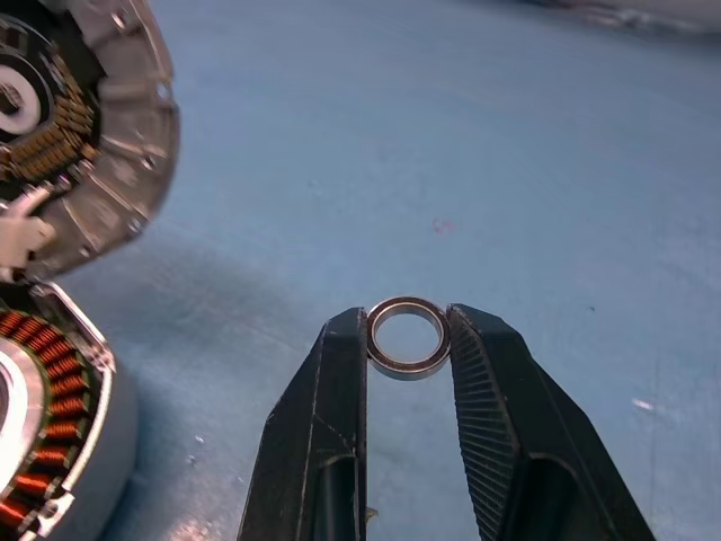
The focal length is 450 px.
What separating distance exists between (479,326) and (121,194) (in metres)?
0.099

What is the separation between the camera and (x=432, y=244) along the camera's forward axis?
0.211m

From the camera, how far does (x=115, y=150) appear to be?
0.117 m

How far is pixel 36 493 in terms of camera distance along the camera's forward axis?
98 mm

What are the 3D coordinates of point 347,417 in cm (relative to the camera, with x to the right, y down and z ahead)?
(-0.1, 2.2, 6.6)

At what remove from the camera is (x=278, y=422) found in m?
0.068

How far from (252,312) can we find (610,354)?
0.472ft

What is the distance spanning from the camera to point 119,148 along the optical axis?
0.117 meters

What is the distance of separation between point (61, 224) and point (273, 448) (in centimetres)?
9.9

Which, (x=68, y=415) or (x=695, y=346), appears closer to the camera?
(x=68, y=415)

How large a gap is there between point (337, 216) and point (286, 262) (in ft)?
0.124

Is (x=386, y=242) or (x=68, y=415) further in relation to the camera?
(x=386, y=242)

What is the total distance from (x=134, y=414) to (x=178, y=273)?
0.073m

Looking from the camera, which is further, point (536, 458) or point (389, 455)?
point (389, 455)

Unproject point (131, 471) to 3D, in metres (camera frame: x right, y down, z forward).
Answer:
(-0.067, 0.060, 0.132)

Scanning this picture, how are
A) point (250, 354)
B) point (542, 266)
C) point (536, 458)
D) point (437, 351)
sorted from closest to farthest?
point (536, 458)
point (437, 351)
point (250, 354)
point (542, 266)

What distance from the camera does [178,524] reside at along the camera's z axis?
0.416 ft

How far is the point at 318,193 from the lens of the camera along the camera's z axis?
0.744 ft

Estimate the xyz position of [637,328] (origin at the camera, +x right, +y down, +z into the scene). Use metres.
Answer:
(0.120, 0.025, 0.187)

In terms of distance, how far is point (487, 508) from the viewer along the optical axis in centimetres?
7.3

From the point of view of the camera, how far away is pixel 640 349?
7.08 inches

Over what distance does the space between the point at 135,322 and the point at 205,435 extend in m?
0.056

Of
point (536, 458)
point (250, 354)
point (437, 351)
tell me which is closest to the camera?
point (536, 458)
